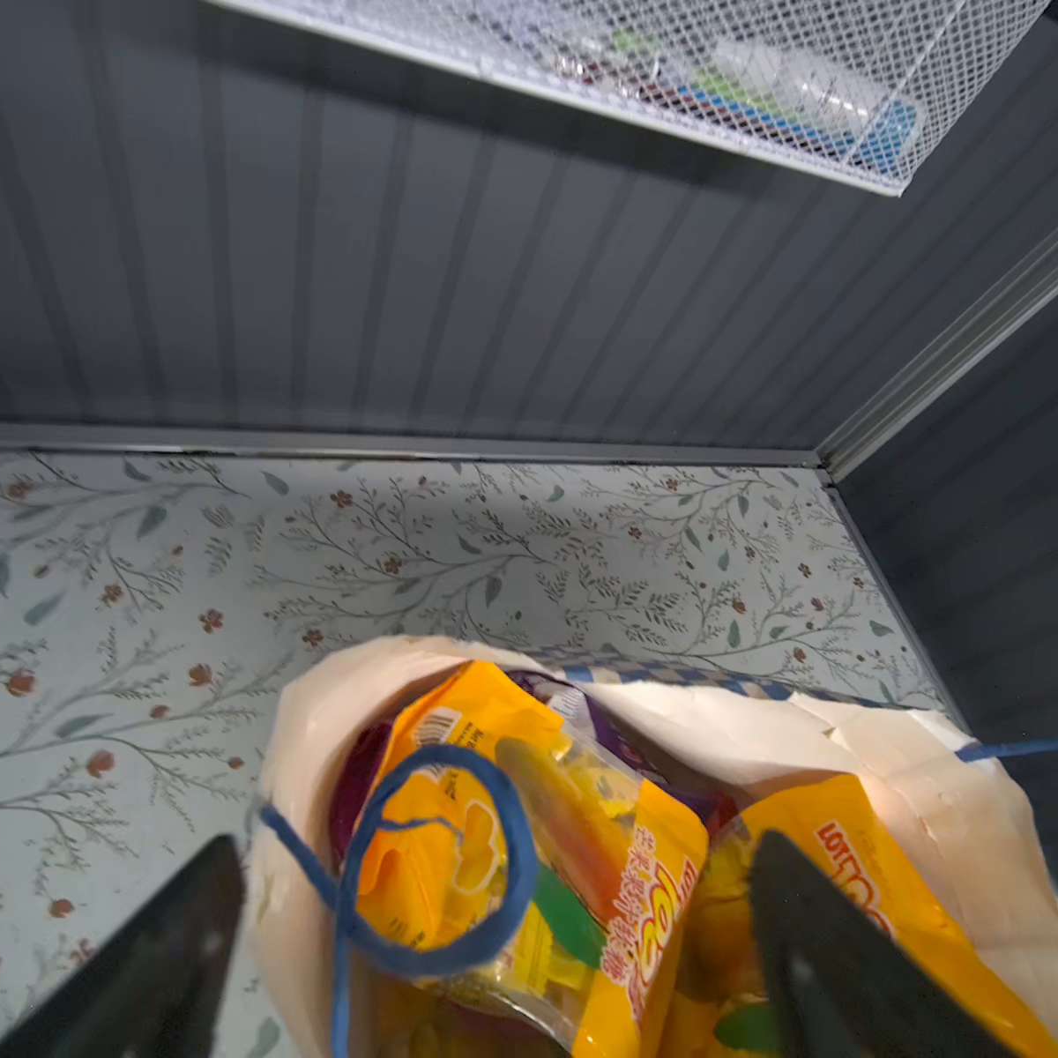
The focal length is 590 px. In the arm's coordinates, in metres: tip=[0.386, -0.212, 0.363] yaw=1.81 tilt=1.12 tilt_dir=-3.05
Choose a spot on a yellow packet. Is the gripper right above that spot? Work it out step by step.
Yellow packet: pixel (620, 843)
Spot straight below the gripper: (319, 964)
Error right in the picture ≈ 0.109 m
Error up in the picture ≈ 0.036 m
Picture right, in the arm's axes = (cos(yaw), sin(yaw)) = (cos(1.81), sin(1.81)) = (-0.237, 0.972)
Picture up, in the arm's axes = (-sin(yaw), cos(yaw)) = (-0.972, -0.237)
Move = error right · picture right + error up · picture up = 0.109 · (-0.237, 0.972) + 0.036 · (-0.972, -0.237) = (-0.061, 0.097) m
Goal = tip + move = (0.386, -0.212) + (-0.061, 0.097) = (0.325, -0.115) m
Distance to move = √((-0.061)² + 0.097²) = 0.115 m
Lined up (within 0.02 m)? 0.115 ≥ 0.02, so no
